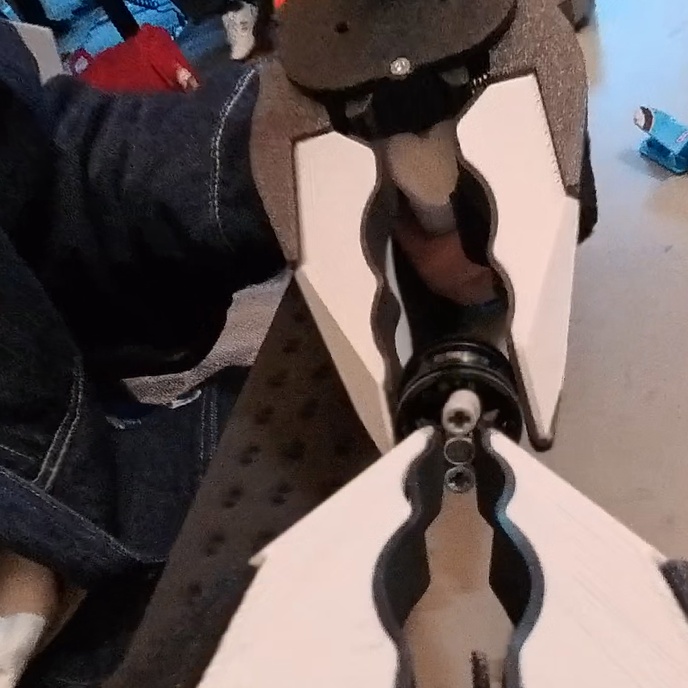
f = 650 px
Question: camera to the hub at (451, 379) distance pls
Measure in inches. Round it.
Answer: 6 inches

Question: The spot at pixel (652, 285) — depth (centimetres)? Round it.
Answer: 27 centimetres

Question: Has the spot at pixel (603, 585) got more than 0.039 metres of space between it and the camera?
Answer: yes

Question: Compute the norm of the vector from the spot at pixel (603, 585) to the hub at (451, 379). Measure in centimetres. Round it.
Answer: 8 centimetres

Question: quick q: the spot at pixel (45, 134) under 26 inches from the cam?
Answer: yes

